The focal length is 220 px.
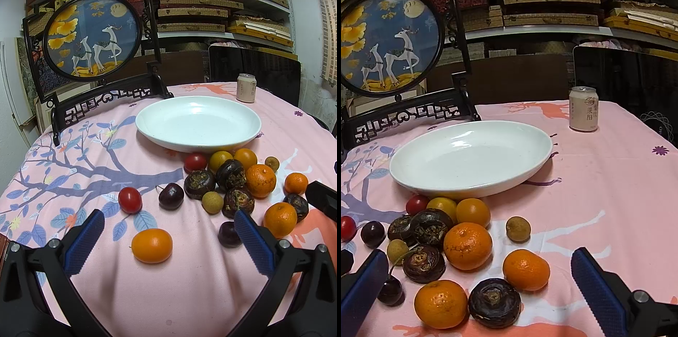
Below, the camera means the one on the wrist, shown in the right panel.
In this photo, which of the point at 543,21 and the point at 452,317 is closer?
the point at 452,317

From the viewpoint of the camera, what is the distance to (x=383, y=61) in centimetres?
44.7

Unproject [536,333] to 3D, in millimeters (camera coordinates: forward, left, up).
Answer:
(129, -25, -120)

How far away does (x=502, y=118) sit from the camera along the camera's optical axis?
0.561 m

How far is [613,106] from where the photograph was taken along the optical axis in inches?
24.05

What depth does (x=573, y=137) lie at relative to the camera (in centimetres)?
42.4

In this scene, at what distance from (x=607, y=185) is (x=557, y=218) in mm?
93

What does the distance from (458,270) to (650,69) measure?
129.4 cm

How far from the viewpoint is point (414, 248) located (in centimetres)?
19.0

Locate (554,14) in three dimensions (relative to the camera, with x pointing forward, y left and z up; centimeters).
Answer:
(98.0, -27.3, 83.5)

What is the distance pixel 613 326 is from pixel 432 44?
0.610m

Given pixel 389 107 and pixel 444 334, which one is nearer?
pixel 444 334

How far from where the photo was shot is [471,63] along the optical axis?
115.5 cm

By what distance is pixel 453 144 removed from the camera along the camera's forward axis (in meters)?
0.420

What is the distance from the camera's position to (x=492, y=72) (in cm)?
116.8

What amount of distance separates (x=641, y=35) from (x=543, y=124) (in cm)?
109.8

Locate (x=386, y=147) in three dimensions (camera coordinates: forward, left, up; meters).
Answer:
(0.468, 0.291, 0.055)

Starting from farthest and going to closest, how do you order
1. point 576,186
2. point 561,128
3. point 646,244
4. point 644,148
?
point 561,128 > point 644,148 > point 576,186 > point 646,244

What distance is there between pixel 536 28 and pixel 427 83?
2.349ft

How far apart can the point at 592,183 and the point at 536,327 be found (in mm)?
205

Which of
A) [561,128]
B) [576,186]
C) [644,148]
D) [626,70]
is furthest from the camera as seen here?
[626,70]

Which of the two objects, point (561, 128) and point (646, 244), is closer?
point (646, 244)

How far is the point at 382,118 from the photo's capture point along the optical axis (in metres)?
0.511
